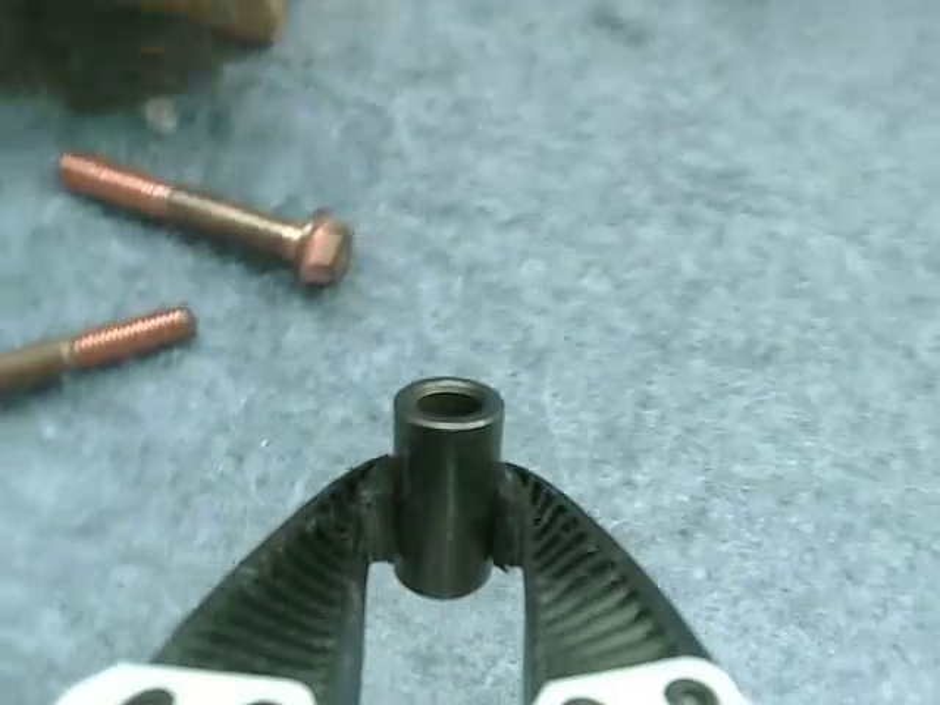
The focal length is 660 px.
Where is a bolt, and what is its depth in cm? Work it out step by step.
Pixel: (317, 246)
Opposite edges: (91, 157), (349, 260)
Apparent span = sqrt((349 - 91)^2 + (260 - 157)^2) = 278 px
Real span: about 6.9 cm
Distance from the camera = focal length * real span / apparent span = 660 * 6.9 / 278 = 16.4 cm
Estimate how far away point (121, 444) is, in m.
0.174
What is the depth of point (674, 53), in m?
0.186
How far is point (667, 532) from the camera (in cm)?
19.0
